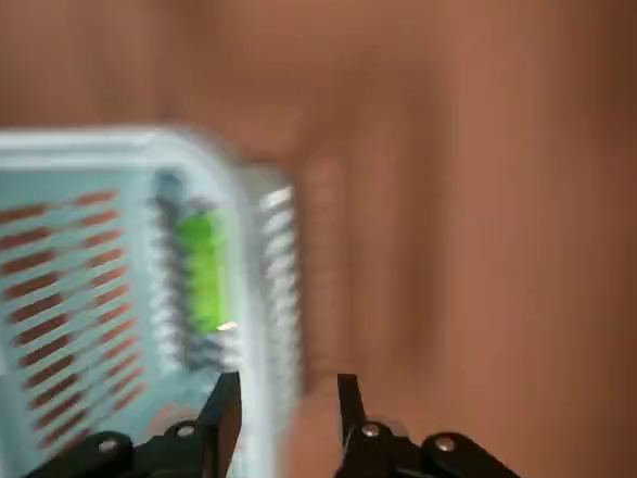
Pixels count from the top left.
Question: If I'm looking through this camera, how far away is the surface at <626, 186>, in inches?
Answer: 12.9 in

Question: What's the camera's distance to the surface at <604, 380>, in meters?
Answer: 0.368 m

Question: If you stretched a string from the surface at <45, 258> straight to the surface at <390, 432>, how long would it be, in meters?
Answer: 0.335 m

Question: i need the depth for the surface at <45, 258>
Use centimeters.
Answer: 33.6 cm

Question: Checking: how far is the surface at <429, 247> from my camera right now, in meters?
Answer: 0.375 m

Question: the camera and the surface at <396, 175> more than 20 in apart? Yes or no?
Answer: no

